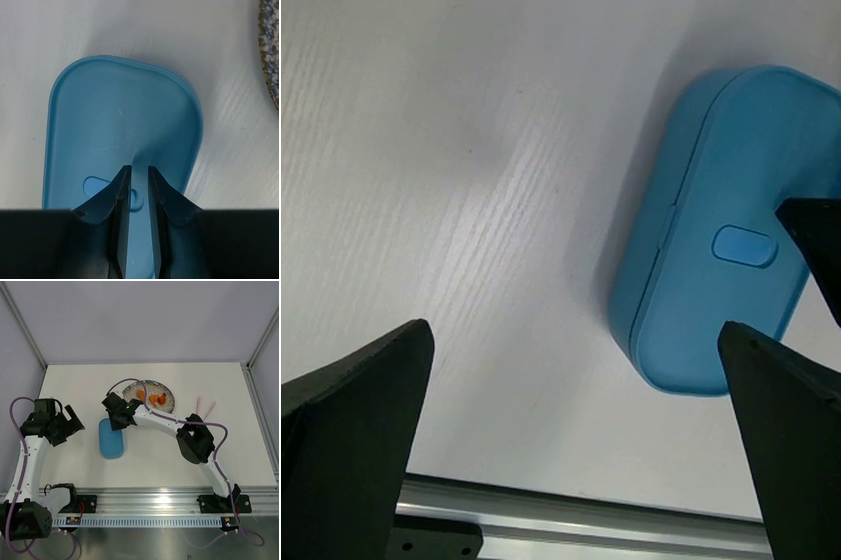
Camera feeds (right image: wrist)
the lunch box at x=689, y=210 left-right relation to gripper - Right
forward gap from the jaw tips along the gripper's pointing direction to the lunch box at x=689, y=210 - 4.4 in
